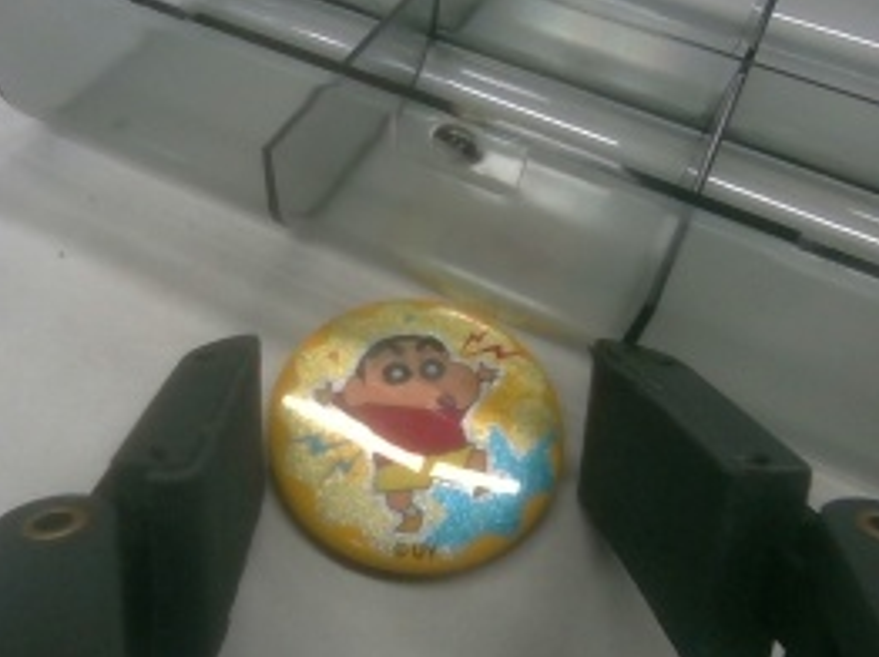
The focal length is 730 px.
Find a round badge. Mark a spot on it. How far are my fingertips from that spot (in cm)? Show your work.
Where the fingertips would meet: pixel (415, 384), depth ≈ 11.2 cm
Round badge: pixel (414, 417), depth ≈ 10.7 cm
Forward = object depth − fingertip depth = 10.7 − 11.2 = -0.5 cm
Right of the fingertips ≈ -0.1 cm
Down from the fingertips ≈ 0.4 cm
Straight-line distance = √(forward² + right² + down²) = √((-0.5)² + (-0.1)² + 0.4²) = 0.6 cm
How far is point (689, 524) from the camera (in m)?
0.068
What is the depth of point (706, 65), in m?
0.163
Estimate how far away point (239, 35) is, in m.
0.093
